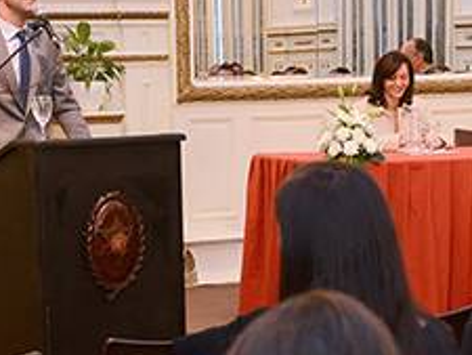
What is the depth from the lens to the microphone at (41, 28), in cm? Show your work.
Edge pixels: (27, 33), (60, 38)
Real size across the line of sight ≈ 11.4 cm
Apparent size = sqrt((60 - 27)^2 + (38 - 33)^2) = 33 px
Focal length ≈ 1390 px
Distance = focal length * real size / apparent size = 1390 * 11.4 / 33 = 480.2 cm
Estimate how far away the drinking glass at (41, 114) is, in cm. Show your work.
Edge pixels: (39, 94), (45, 138)
Real size across the line of sight ≈ 16.9 cm
Apparent size = sqrt((45 - 39)^2 + (138 - 94)^2) = 44 px
Distance = focal length * real size / apparent size = 1390 * 16.9 / 44 = 533.9 cm
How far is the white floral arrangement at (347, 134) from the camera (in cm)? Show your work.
Edge pixels: (344, 97), (344, 161)
Real size across the line of sight ≈ 26.8 cm
Apparent size = 161 - 97 = 64 px
Distance = focal length * real size / apparent size = 1390 * 26.8 / 64 = 582.1 cm
